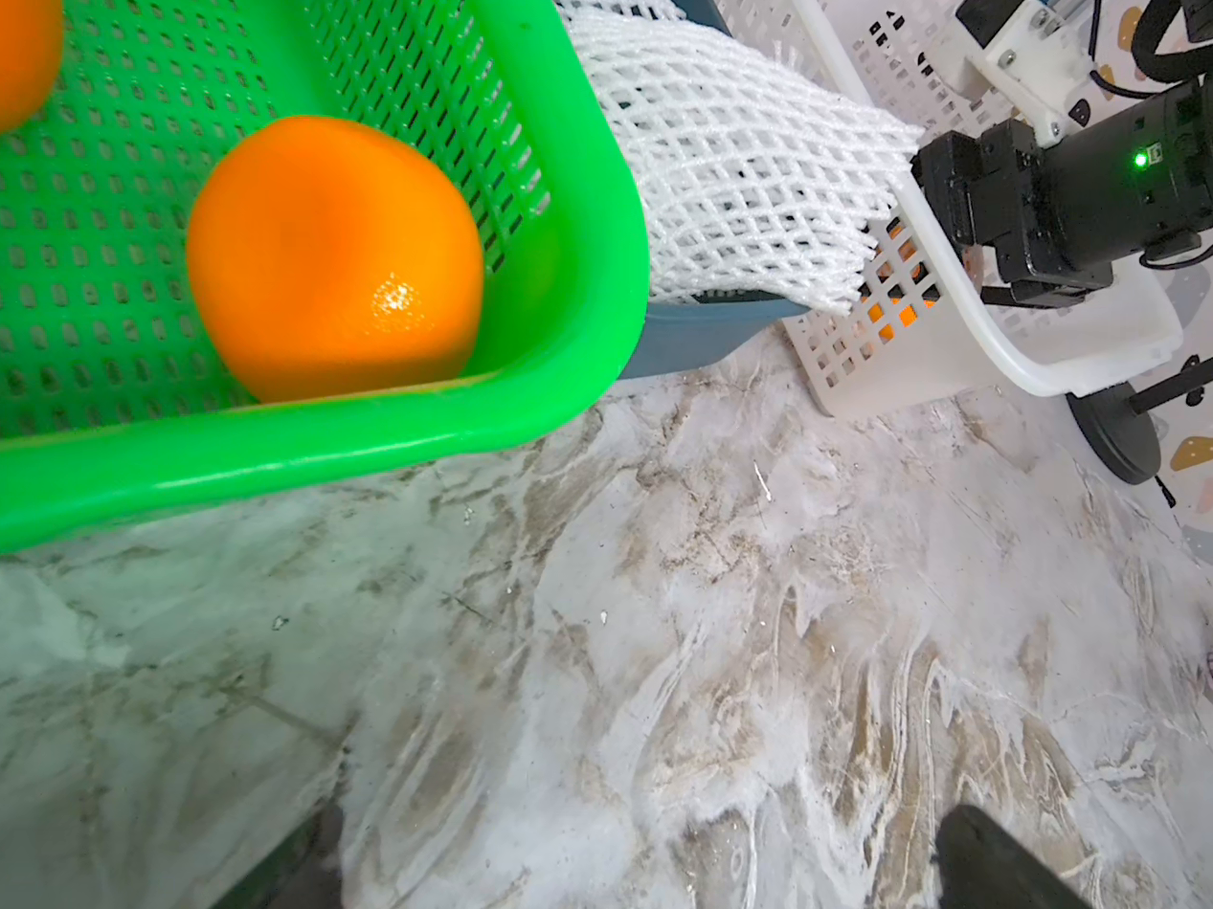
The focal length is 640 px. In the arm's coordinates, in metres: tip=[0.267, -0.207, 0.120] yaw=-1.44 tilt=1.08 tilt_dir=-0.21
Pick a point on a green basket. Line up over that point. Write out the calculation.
Green basket: at (357, 0)
Spot straight below the gripper: (432, 855)
Error right in the picture ≈ -0.075 m
Error up in the picture ≈ 0.231 m
Picture right, in the arm's axes = (cos(yaw), sin(yaw)) = (cos(-1.44), sin(-1.44)) = (0.130, -0.991)
Picture up, in the arm's axes = (-sin(yaw), cos(yaw)) = (0.991, 0.130)
Move = error right * picture right + error up * picture up = -0.075 * (0.130, -0.991) + 0.231 * (0.991, 0.130) = (0.219, 0.104) m
Goal = tip + move = (0.267, -0.207) + (0.219, 0.104) = (0.486, -0.103) m
Length of the move = sqrt(0.219^2 + 0.104^2) = 0.242 m
Lined up to begin with (within 0.02 m)? 0.242 >= 0.02, so no
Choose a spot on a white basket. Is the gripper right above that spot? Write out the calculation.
White basket: at (926, 343)
Spot straight below the gripper: (432, 855)
Error right in the picture ≈ 0.155 m
Error up in the picture ≈ 0.172 m
Picture right, in the arm's axes = (cos(yaw), sin(yaw)) = (cos(-1.44), sin(-1.44)) = (0.130, -0.991)
Picture up, in the arm's axes = (-sin(yaw), cos(yaw)) = (0.991, 0.130)
Move = error right * picture right + error up * picture up = 0.155 * (0.130, -0.991) + 0.172 * (0.991, 0.130) = (0.191, -0.131) m
Goal = tip + move = (0.267, -0.207) + (0.191, -0.131) = (0.458, -0.338) m
Length of the move = sqrt(0.191^2 + (-0.131)^2) = 0.232 m
Lined up (within 0.02 m)? 0.232 >= 0.02, so no
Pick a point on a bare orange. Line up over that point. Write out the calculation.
Bare orange: at (332, 232)
Spot straight below the gripper: (432, 855)
Error right in the picture ≈ -0.061 m
Error up in the picture ≈ 0.117 m
Picture right, in the arm's axes = (cos(yaw), sin(yaw)) = (cos(-1.44), sin(-1.44)) = (0.130, -0.991)
Picture up, in the arm's axes = (-sin(yaw), cos(yaw)) = (0.991, 0.130)
Move = error right * picture right + error up * picture up = -0.061 * (0.130, -0.991) + 0.117 * (0.991, 0.130) = (0.108, 0.076) m
Goal = tip + move = (0.267, -0.207) + (0.108, 0.076) = (0.375, -0.131) m
Length of the move = sqrt(0.108^2 + 0.076^2) = 0.132 m
Lined up to begin with (within 0.02 m)? 0.132 >= 0.02, so no
